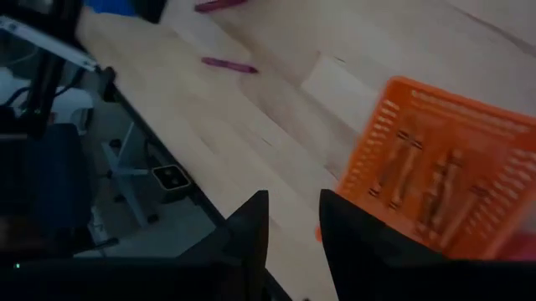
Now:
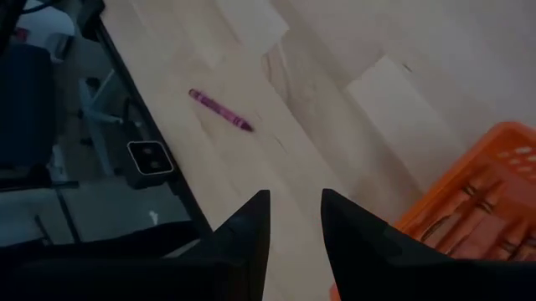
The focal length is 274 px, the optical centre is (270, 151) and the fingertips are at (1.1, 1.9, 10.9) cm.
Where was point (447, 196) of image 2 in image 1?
[388, 144]
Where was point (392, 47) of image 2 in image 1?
[325, 47]
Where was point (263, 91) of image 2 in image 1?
[244, 105]
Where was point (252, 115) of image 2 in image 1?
[240, 125]
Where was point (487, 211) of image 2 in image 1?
[419, 147]
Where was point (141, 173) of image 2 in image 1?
[165, 189]
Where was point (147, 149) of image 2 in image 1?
[168, 171]
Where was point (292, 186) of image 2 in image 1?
[283, 173]
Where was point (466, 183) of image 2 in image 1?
[399, 131]
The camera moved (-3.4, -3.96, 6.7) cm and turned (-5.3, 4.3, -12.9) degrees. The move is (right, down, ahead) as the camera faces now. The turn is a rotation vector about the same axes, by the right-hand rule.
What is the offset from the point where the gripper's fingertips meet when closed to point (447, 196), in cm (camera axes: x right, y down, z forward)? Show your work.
Match in image 1: (388, 144)
Lens distortion: small
With the camera's turn undone = (388, 144) rotated by (5.3, -4.3, 12.9) degrees = (366, 143)
Disparity in x = 366 - 447 = -81 px
Pixels from centre = 366 - 270 = 96 px
Depth = (focal length × move right - pixels from centre × move ahead) / disparity = (274 × (-3.4) - 96 × 6.7) / (-81) = (-931.6 - 643.2) / (-81) = -1574.8 / (-81) = 19.4 cm
Right of the camera ≈ 12.7 cm
Down from the camera ≈ 3.2 cm
Offset = (right, down, depth) - fingertips = (12.7, 3.2, 19.4) - (1.1, 1.9, 10.9) = (11.6, 1.3, 8.5) cm
Is that point where the fingertips would close? no
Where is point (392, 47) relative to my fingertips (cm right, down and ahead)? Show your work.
Match in image 1: (325, 47)
Lens distortion: small
With the camera's turn undone = (325, 47) rotated by (5.3, -4.3, 12.9) degrees = (331, 32)
Disparity in x = 331 - 392 = -61 px
Pixels from centre = 331 - 270 = 61 px
Depth = (focal length × move right - pixels from centre × move ahead) / disparity = (274 × (-3.4) - 61 × 6.7) / (-61) = (-931.6 - 408.7) / (-61) = -1340.3 / (-61) = 22.0 cm
Right of the camera ≈ 9.9 cm
Down from the camera ≈ -8.5 cm
Offset = (right, down, depth) - fingertips = (9.9, -8.5, 22.0) - (1.1, 1.9, 10.9) = (8.8, -10.4, 11.1) cm
Is that point where the fingertips would close? no
